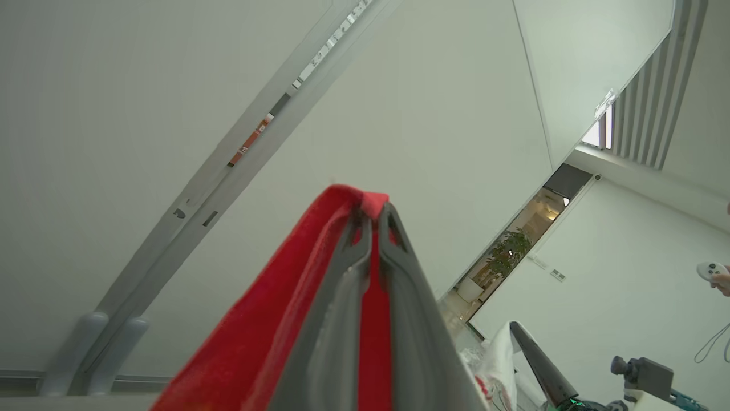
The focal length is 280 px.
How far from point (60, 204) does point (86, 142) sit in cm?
10.3

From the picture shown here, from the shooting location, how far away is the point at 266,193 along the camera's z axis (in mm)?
545

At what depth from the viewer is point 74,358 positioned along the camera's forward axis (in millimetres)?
467

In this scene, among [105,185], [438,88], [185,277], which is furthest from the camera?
[438,88]

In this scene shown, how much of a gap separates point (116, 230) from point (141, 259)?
7.1cm

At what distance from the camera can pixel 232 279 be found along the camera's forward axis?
59.4 cm

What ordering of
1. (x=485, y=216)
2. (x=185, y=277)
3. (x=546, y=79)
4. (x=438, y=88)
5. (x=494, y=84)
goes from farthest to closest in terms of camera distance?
(x=485, y=216) → (x=546, y=79) → (x=494, y=84) → (x=438, y=88) → (x=185, y=277)

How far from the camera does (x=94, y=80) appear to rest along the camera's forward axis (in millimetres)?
339

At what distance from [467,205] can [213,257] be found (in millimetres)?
778

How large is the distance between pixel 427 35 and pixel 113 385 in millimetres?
946

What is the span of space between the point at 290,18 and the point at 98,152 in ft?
1.109

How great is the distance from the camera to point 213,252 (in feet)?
1.778

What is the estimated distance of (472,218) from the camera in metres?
1.018

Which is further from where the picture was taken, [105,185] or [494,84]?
[494,84]

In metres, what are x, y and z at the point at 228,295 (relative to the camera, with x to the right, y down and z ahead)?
(-0.301, 0.219, 0.609)

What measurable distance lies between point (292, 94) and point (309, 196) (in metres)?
0.212

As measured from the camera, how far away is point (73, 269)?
1.382 ft

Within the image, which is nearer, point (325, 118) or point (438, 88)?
point (325, 118)

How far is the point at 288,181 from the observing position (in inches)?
21.97

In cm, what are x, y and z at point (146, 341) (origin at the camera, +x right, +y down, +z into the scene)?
(-44.8, 29.5, 54.9)

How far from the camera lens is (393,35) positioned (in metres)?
0.524

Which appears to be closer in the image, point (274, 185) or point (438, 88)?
point (274, 185)

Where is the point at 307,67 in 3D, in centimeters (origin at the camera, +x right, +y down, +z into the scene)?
(-9.8, -22.3, 47.4)
